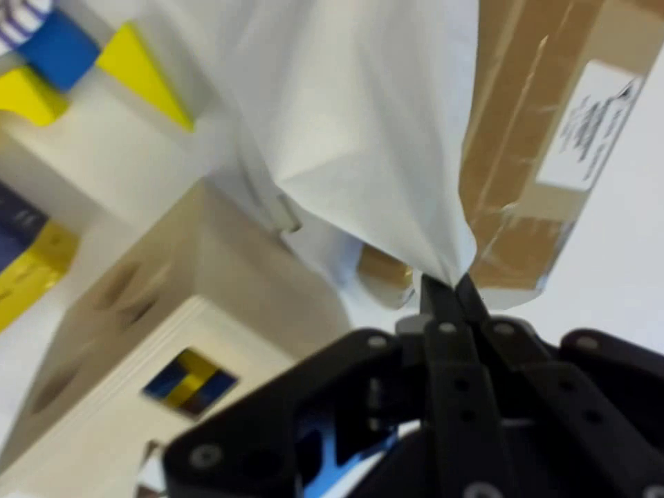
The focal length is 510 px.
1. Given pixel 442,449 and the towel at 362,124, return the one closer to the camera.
pixel 442,449
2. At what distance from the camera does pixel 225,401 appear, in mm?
266
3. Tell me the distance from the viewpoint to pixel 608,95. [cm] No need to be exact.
31
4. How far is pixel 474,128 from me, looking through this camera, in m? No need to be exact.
0.29
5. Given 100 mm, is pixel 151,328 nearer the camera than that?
Nope
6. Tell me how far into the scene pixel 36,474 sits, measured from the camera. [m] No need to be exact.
0.25
